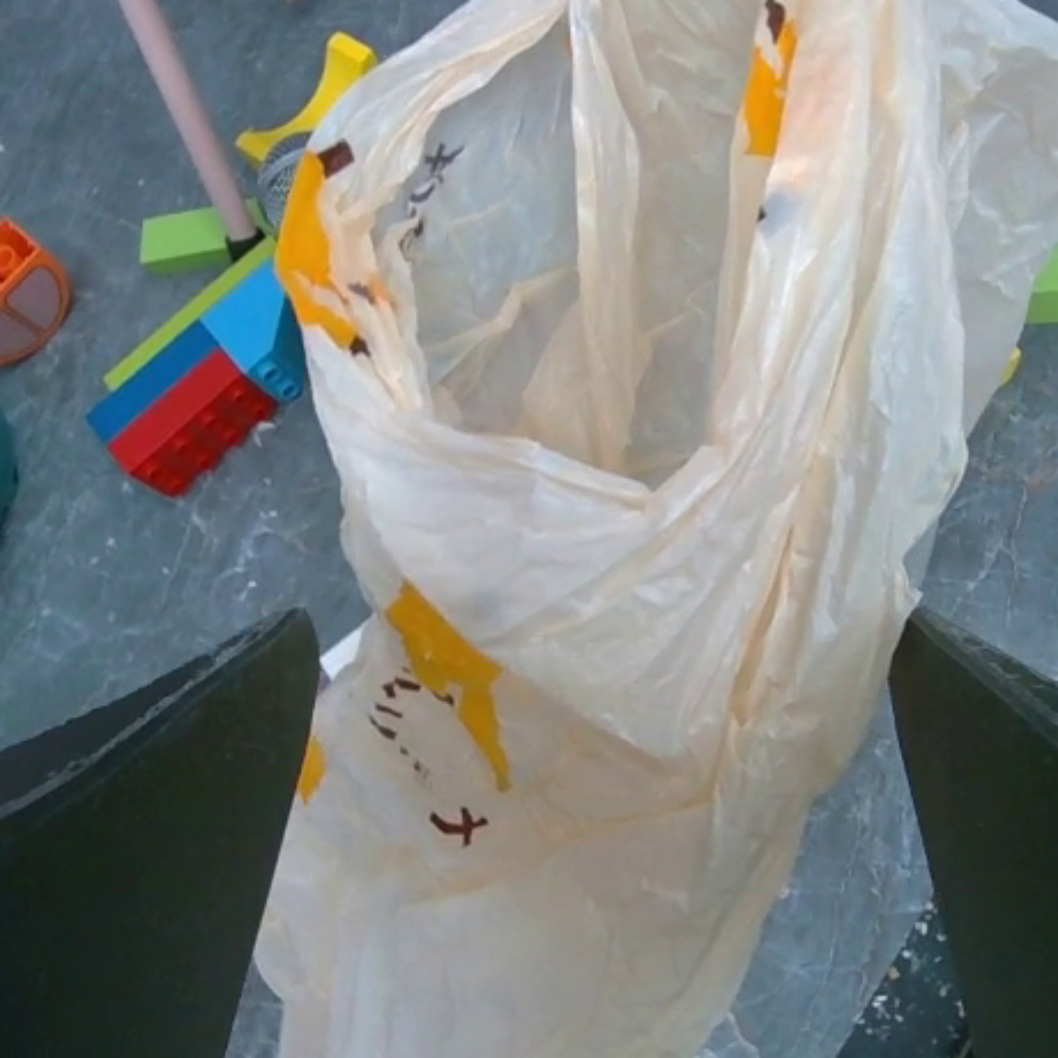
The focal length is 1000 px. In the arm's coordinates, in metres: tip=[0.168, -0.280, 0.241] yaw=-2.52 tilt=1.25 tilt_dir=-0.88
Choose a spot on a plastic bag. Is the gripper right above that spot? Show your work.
Plastic bag: at (681, 205)
Going straight down, the gripper lands at: (600, 632)
Gap right in the picture: about 0.014 m
Gap up in the picture: about 0.083 m
Picture right, in the arm's axes = (cos(yaw), sin(yaw)) = (cos(-2.52), sin(-2.52)) = (-0.813, -0.582)
Picture up, in the arm's axes = (-sin(yaw), cos(yaw)) = (0.582, -0.813)
Move = gap right * picture right + gap up * picture up = 0.014 * (-0.813, -0.582) + 0.083 * (0.582, -0.813) = (0.037, -0.076) m
Target = tip + move = (0.168, -0.280) + (0.037, -0.076) = (0.205, -0.356) m
Distance to move = sqrt(0.037^2 + (-0.076)^2) = 0.085 m
Lined up (within 0.02 m)? 0.085 >= 0.02, so no
